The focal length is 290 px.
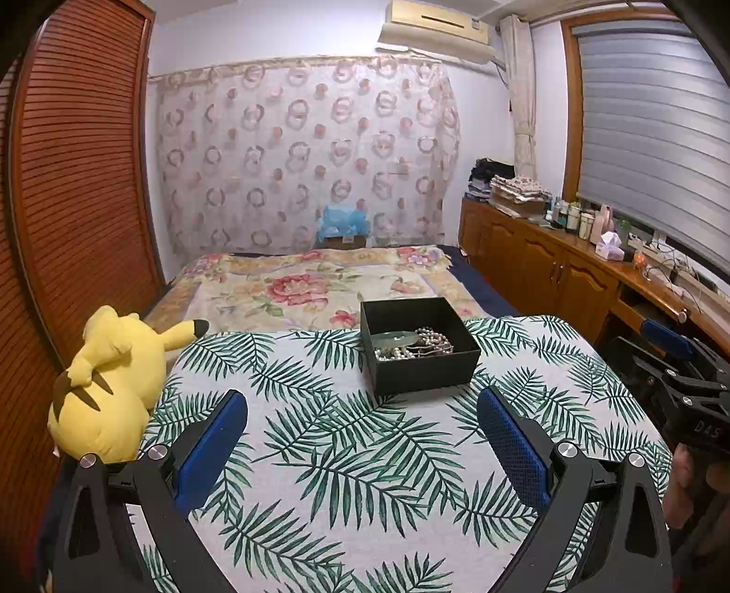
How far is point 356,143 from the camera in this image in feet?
6.235

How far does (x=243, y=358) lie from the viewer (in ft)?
1.230

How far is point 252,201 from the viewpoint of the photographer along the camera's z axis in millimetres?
1925

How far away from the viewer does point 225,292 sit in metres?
1.125

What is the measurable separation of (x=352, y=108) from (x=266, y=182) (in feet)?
2.716

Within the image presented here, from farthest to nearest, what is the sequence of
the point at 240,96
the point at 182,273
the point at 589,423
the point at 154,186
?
1. the point at 154,186
2. the point at 240,96
3. the point at 182,273
4. the point at 589,423

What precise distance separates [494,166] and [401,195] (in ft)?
2.534

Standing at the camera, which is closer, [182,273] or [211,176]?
[182,273]

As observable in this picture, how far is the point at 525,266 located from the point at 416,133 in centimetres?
124.2

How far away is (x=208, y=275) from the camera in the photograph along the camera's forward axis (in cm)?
120.6

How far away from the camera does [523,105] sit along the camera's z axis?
61.87 inches

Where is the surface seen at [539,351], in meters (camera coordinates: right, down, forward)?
(0.280, 0.085, 0.395)

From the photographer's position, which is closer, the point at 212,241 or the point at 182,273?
the point at 182,273

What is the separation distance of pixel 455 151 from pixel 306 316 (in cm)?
183.4

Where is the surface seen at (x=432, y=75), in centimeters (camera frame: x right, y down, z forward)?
(52.2, -171.5, 168.6)

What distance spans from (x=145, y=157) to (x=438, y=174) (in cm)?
230.3

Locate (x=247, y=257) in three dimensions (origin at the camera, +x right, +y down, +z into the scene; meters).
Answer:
(-0.618, -0.209, 1.421)

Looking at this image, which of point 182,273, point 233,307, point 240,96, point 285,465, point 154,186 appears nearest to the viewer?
point 285,465

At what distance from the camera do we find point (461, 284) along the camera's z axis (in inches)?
49.81

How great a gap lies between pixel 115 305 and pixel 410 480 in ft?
3.646

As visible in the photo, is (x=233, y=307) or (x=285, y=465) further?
(x=233, y=307)

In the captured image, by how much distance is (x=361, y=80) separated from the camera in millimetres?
1664

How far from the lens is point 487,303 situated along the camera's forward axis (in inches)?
43.65
